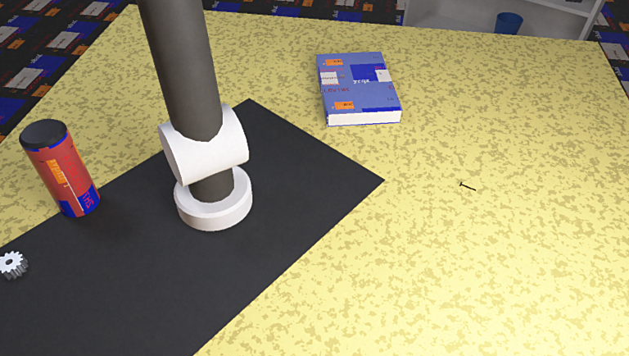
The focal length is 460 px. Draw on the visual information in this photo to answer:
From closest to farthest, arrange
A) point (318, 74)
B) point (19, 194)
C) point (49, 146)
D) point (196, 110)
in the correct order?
point (196, 110)
point (49, 146)
point (19, 194)
point (318, 74)

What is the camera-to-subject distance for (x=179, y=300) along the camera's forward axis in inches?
21.21

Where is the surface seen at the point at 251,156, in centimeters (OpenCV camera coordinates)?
(-9.6, -3.3, 70.9)

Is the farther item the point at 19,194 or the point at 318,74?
the point at 318,74

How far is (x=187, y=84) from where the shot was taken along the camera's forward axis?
473 millimetres

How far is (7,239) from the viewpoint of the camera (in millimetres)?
595

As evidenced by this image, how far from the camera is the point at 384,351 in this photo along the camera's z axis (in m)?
0.503

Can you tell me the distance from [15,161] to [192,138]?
1.191 ft

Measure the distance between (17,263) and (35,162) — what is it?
12.5 centimetres

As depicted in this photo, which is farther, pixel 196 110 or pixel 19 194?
pixel 19 194

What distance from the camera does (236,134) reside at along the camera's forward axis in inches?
21.29

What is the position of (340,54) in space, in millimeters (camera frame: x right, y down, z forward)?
(48, -231, 866)

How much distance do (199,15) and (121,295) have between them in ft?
1.090

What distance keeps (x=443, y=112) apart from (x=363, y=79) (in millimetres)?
149

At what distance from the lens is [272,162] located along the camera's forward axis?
2.296ft

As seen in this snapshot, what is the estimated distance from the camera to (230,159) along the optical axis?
0.549 m

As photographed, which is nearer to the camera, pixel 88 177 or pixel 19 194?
pixel 88 177

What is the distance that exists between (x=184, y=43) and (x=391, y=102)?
1.344 feet

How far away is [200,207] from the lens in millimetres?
592

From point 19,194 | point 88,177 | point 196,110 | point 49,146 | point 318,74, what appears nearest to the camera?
point 196,110

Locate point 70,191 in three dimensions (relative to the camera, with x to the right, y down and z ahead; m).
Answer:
(-0.311, 0.017, 0.583)

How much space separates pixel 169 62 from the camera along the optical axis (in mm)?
456

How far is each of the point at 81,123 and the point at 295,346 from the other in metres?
0.522
